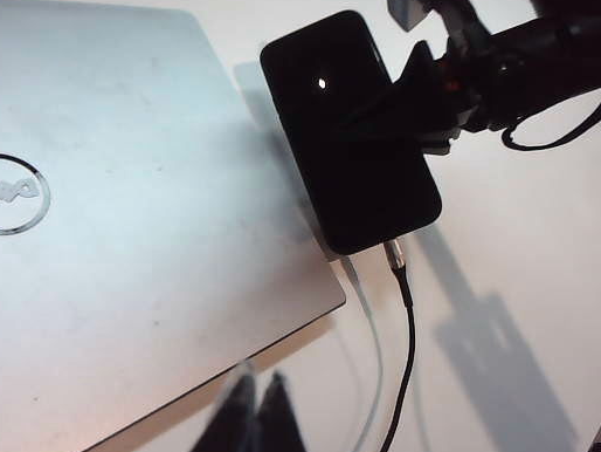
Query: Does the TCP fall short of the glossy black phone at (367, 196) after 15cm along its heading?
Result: yes
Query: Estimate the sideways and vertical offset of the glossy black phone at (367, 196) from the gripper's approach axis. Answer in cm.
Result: The in-plane displacement from the gripper axis to the glossy black phone at (367, 196) amounts to 4.4cm to the right and 9.7cm down.
